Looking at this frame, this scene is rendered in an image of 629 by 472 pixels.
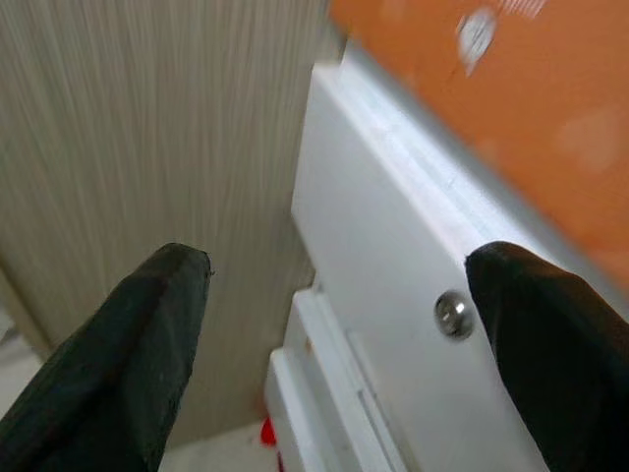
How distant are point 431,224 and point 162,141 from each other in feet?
0.635

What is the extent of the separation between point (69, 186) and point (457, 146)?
25.7 cm

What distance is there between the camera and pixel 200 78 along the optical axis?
0.254 meters

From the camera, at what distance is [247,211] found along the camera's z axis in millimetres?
353

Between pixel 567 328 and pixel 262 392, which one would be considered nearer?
pixel 567 328

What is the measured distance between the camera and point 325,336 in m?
0.427

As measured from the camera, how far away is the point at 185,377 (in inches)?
3.29

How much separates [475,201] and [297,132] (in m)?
0.166

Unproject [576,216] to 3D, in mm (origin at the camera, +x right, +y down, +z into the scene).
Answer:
(88, -5, 133)

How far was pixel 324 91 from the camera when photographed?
0.271m

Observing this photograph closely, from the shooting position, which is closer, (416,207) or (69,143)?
(416,207)

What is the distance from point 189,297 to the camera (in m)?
0.084

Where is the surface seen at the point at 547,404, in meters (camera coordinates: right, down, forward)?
(0.042, 0.031, 0.072)

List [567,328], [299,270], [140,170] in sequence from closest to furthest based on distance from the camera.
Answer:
[567,328], [140,170], [299,270]

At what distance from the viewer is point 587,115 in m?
0.126

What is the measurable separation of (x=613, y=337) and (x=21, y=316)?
43.1cm

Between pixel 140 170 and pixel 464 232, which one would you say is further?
pixel 140 170

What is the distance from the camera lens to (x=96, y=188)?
11.37 inches

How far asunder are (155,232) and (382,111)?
21.2 centimetres

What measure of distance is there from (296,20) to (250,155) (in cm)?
10.3

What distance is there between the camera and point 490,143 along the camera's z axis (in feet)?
0.546

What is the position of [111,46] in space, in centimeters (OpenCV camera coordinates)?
(-11.4, -10.5, 22.5)

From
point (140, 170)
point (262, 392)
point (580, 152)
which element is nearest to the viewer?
point (580, 152)
